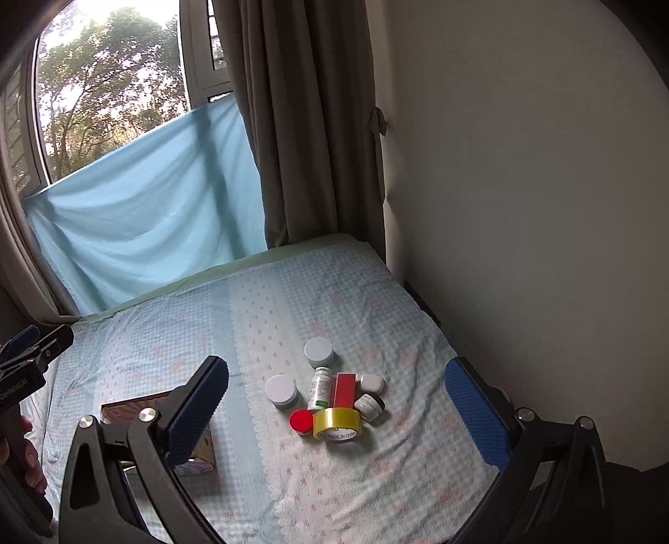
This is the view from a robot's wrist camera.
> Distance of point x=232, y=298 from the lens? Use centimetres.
That's 81.2 cm.
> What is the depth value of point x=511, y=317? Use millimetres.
It's about 524 mm away.
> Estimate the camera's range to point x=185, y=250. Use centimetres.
106.4 cm from the camera.
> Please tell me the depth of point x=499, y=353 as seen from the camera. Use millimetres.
590 mm from the camera.
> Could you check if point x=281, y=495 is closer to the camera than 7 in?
nope
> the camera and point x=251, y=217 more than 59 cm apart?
yep
